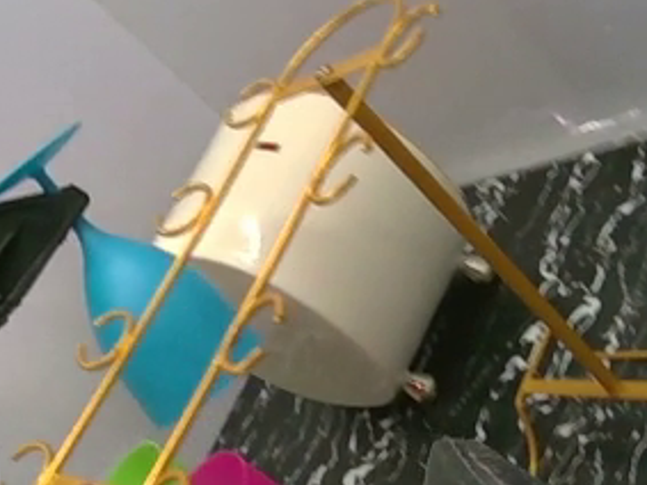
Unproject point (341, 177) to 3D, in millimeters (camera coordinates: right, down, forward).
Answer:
(13, -48, 698)

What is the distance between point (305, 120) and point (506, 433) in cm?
28.7

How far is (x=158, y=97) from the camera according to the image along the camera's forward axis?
3.411 ft

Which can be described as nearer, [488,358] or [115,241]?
[115,241]

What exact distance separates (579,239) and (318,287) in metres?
0.243

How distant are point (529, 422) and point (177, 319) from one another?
304 millimetres

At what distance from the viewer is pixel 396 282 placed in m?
0.712

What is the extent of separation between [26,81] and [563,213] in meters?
0.556

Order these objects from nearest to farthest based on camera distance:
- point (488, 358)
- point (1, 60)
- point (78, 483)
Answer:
1. point (78, 483)
2. point (488, 358)
3. point (1, 60)

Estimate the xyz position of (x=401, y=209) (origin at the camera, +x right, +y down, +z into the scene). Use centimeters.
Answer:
(6.0, -2.5, 72.0)

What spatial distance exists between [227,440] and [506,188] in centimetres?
39.0

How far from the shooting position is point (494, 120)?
90.9 centimetres

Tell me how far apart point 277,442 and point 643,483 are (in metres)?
0.407

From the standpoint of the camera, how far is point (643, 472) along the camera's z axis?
1.883 ft

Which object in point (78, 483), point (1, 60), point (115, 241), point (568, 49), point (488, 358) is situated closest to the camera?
point (78, 483)

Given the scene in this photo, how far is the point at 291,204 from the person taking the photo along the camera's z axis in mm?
680

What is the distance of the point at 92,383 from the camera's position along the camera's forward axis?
3.065 ft

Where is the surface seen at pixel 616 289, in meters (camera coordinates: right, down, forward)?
(0.222, 0.037, 0.702)

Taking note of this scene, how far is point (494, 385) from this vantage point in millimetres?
724

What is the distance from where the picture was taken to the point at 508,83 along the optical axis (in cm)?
86.5

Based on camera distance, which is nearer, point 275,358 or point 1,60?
point 275,358

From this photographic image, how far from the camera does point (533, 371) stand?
0.660m

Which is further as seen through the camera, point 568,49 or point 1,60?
point 1,60
